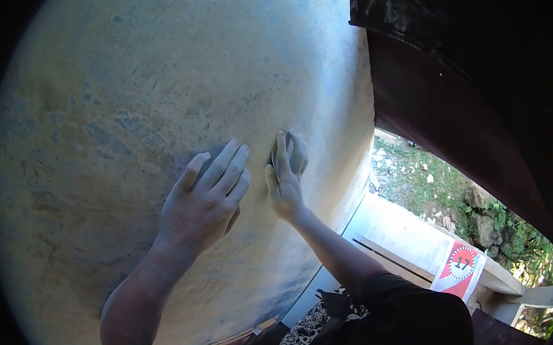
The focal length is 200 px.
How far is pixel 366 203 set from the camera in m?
1.42

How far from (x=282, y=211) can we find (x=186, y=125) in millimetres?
234

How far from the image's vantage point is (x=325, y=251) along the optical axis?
370mm

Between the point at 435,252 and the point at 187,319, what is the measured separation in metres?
1.47

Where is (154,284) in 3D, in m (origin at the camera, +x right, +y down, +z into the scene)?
(-0.153, 0.134, 0.178)

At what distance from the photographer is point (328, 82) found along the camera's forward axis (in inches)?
15.49

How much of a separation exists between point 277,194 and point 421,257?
1.30 meters

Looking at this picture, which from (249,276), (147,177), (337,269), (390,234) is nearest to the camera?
(147,177)

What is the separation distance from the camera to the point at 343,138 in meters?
0.59

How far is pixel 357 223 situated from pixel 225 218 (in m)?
1.33

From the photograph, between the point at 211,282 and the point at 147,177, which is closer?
the point at 147,177

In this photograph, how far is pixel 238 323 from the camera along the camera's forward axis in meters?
0.61

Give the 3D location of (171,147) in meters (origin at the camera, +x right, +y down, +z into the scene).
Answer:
(-0.122, -0.030, 0.204)

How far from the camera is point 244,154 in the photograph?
0.911 ft

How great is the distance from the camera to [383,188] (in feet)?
6.40

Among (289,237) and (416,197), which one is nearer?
(289,237)

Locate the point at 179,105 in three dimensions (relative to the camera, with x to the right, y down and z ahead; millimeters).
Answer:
(-108, -76, 192)

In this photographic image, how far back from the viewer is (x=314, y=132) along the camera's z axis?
0.44 metres

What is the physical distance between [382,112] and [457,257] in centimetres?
119.5

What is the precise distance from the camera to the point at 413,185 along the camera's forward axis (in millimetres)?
1864

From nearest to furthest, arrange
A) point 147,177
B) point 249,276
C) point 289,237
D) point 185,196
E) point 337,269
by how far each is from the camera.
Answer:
point 147,177
point 185,196
point 337,269
point 249,276
point 289,237

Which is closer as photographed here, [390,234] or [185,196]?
[185,196]

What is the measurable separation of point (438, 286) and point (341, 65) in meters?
1.48
